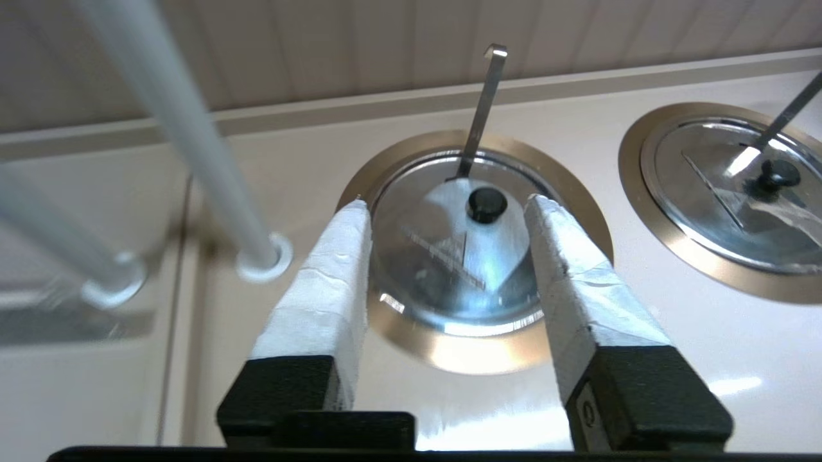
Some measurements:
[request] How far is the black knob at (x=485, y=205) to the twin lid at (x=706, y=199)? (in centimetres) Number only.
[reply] 27.2
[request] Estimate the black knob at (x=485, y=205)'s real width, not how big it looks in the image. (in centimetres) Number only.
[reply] 4.4
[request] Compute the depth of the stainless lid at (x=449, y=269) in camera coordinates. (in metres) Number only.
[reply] 0.448
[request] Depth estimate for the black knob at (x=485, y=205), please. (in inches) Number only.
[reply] 18.3
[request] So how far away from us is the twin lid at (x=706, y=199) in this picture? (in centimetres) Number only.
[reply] 49.5
